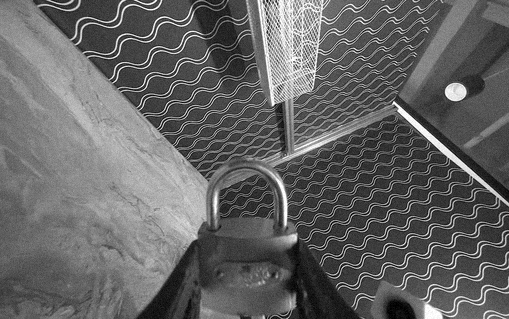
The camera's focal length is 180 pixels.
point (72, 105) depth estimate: 10.1 in.
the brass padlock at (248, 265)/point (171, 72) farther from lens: Point (171, 72).
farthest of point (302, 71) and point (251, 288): Point (302, 71).
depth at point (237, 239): 3.1 in.
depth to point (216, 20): 15.3 in.
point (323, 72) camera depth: 23.5 in.
